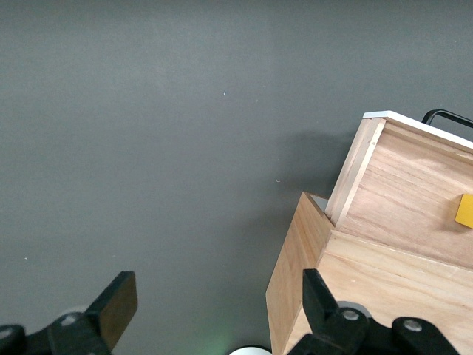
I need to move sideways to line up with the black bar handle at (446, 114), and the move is 319 millimetres to the right.
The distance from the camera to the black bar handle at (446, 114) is 423 millimetres.
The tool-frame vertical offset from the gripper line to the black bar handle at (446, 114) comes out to 138 millimetres up.
